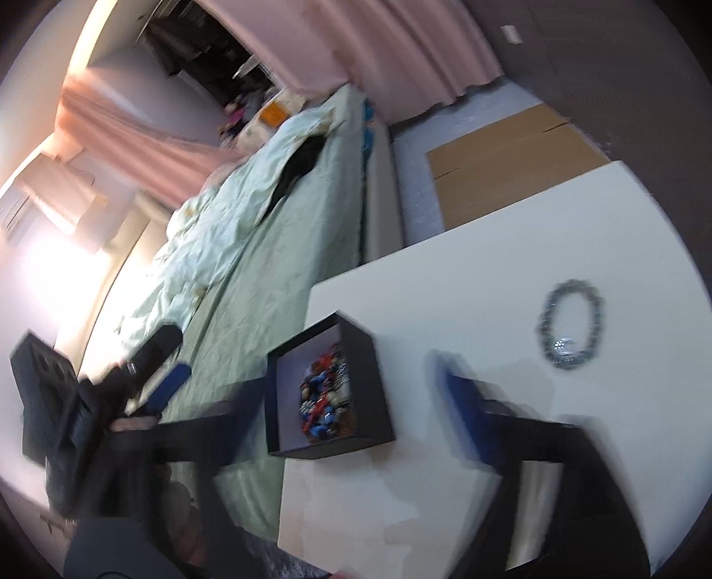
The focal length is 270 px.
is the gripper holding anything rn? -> nothing, as far as I can see
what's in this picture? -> A wrist-camera view of a white table with a dark box of colorful beads or trinkets and a beaded bracelet, next to a bed with green sheets and pink curtains.
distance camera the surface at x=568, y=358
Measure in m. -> Roughly 0.151 metres from the viewpoint.
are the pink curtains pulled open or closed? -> partly open
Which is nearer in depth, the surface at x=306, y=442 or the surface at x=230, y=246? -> Should be the surface at x=306, y=442.
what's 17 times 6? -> 102
